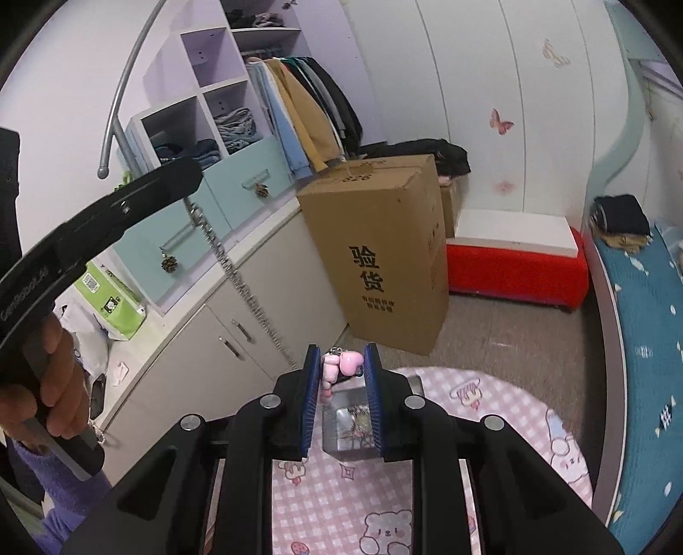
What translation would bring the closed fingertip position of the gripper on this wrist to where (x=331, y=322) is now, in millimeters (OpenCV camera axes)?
(-55, 139, 1142)

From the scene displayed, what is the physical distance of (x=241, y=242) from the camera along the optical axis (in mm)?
894

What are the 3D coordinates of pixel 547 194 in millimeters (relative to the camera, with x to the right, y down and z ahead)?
(1069, -477, 1008)

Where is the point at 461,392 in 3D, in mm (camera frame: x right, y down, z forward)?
(185, 166, 360)

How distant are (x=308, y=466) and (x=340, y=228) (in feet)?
2.493

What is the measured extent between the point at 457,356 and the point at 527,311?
1.569 ft

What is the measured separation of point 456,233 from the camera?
46.52 inches

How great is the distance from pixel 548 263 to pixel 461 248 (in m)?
0.442

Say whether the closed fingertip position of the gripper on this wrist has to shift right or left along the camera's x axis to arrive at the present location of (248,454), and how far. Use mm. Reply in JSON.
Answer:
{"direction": "left", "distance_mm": 26}

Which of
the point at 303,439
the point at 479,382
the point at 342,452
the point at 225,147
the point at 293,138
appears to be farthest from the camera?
the point at 293,138

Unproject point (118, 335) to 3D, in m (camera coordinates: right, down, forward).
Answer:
(-0.786, 0.172, 0.661)

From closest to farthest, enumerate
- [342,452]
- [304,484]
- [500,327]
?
[342,452] < [304,484] < [500,327]

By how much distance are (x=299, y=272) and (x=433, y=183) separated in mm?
615

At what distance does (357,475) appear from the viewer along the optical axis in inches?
12.28

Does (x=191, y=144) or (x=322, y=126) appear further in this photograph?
(x=322, y=126)

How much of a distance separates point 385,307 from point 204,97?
44.41 inches

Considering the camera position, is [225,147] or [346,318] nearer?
[225,147]

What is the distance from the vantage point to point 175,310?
2.276ft

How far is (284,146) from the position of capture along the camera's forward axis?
3.028 ft

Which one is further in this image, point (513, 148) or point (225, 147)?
point (513, 148)

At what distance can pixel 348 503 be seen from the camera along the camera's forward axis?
0.279 metres

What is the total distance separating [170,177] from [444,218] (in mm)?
1189

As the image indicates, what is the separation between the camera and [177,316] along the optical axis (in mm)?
660

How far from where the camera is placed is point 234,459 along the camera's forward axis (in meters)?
0.053

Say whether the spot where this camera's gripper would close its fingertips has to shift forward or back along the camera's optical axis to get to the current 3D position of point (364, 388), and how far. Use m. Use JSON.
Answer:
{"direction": "forward", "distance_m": 0.229}

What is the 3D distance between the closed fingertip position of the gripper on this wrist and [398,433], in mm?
62

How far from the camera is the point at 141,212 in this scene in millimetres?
81
